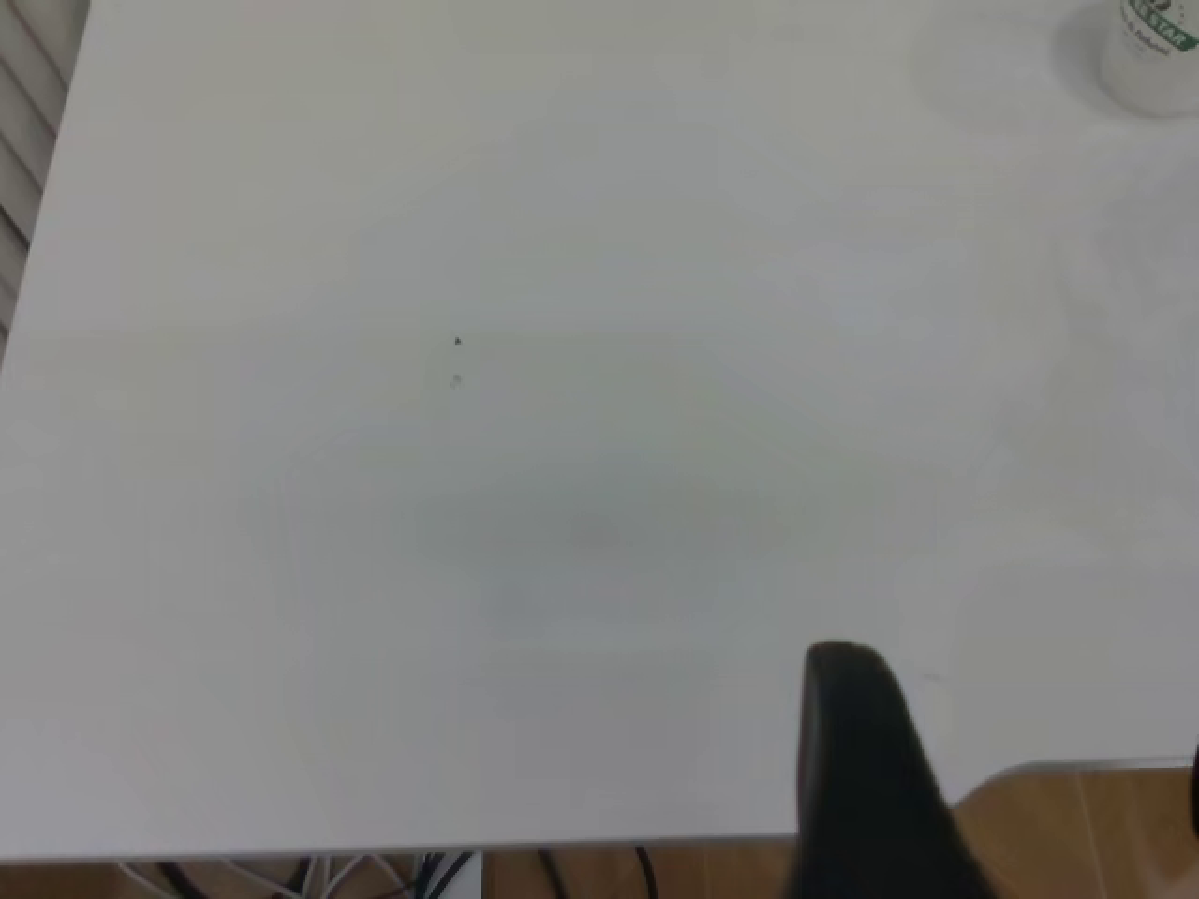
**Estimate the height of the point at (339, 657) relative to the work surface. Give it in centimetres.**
0.0 cm

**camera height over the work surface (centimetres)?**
47.7 cm

